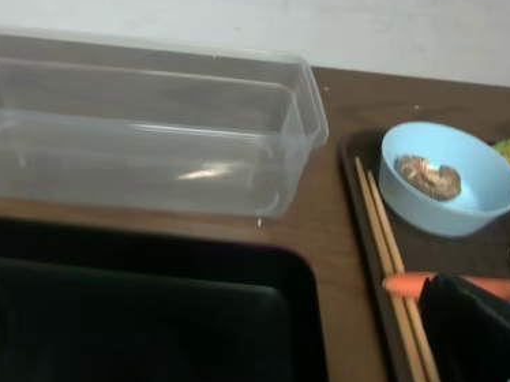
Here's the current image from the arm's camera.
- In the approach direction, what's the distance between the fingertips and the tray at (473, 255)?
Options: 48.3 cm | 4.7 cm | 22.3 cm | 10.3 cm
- 22.3 cm
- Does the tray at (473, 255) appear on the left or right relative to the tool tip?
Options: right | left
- right
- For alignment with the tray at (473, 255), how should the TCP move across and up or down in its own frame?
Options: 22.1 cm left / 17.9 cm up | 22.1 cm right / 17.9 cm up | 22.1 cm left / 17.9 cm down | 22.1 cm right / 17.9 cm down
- 22.1 cm right / 17.9 cm down
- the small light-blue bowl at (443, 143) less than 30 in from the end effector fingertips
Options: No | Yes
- Yes
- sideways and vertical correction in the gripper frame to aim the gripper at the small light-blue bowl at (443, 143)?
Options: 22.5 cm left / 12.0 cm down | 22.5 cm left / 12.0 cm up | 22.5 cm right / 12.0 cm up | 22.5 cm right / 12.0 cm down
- 22.5 cm right / 12.0 cm down
